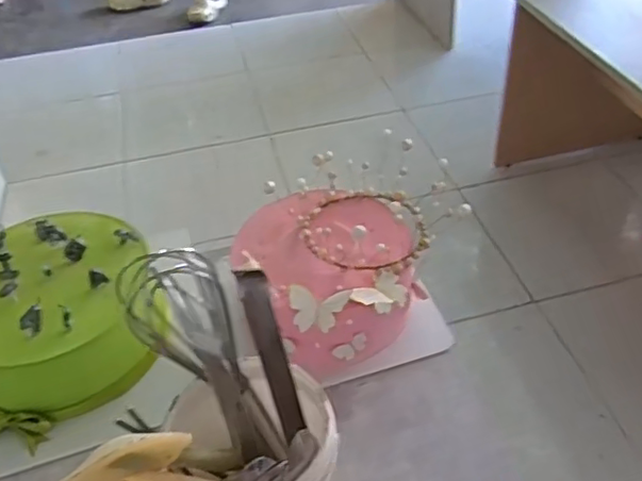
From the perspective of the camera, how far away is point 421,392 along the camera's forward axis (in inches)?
23.06

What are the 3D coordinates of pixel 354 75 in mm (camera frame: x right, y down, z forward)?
(112, -553, 2130)

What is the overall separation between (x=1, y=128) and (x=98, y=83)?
1.098 ft

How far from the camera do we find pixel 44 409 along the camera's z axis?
57.2 centimetres

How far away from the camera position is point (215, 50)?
221.8 centimetres

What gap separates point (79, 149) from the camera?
194.4 cm

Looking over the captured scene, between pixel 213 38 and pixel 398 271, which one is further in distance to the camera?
pixel 213 38

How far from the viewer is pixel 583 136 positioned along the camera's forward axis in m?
1.59

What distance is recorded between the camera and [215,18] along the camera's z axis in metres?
2.40

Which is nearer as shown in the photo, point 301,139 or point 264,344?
point 264,344

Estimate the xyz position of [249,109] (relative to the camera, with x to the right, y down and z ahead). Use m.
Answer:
(-0.221, -0.410, 2.004)

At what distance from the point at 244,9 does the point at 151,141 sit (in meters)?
0.86

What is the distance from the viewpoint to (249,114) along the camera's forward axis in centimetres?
198.3

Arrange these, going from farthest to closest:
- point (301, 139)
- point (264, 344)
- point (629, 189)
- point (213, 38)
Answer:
point (213, 38), point (301, 139), point (629, 189), point (264, 344)

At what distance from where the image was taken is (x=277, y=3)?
8.383ft

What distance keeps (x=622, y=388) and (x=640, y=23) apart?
639mm

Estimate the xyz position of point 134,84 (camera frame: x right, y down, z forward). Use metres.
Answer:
(-0.613, -0.515, 2.143)

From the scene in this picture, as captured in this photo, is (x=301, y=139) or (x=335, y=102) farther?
(x=335, y=102)

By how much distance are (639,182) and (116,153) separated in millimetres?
1441

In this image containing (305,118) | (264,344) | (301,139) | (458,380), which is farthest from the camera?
(305,118)

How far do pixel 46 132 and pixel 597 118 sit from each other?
5.219 ft

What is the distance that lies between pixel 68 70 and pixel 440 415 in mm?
2032

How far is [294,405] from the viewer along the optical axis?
0.47 metres
